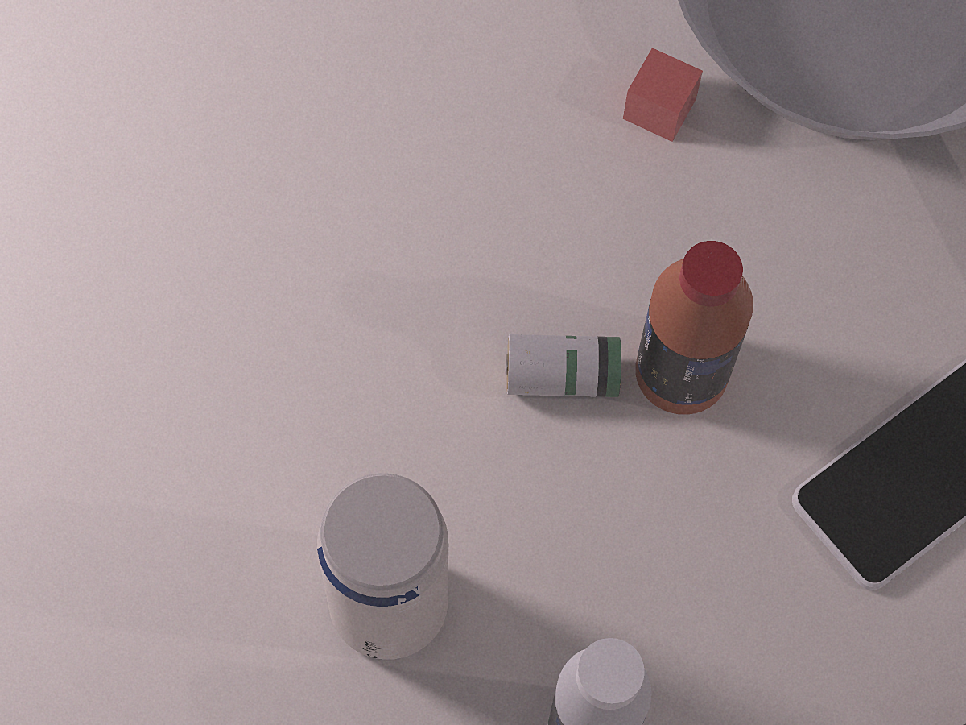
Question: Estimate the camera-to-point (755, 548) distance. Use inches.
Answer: ~41.6 inches.

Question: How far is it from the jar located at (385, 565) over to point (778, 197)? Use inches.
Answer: ~14.3 inches.

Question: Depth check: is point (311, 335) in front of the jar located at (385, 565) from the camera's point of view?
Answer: Nope.

